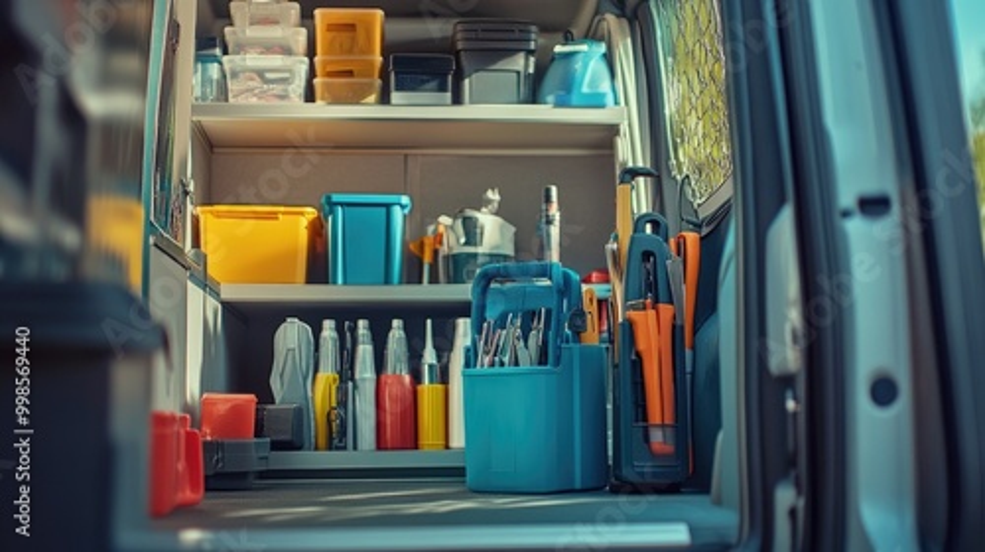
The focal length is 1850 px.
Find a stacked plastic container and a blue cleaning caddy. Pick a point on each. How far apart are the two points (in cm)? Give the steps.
Stacked plastic container: pixel (347, 56), depth: about 371.1 cm
Blue cleaning caddy: pixel (534, 397), depth: about 269.2 cm
Offset across the image: about 71.1 cm
Depth offset = 371.1 - 269.2 = 101.9 cm
Total distance = sqrt(offset across the image^2 + depth offset^2) = sqrt(71.1^2 + 101.9^2) = 124.3 cm
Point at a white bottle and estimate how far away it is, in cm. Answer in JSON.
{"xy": [365, 387], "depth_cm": 352.5}
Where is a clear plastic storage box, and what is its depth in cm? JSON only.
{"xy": [266, 77], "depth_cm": 369.8}
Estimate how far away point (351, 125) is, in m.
3.701
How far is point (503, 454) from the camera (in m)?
2.699
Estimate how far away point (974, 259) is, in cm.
209.3
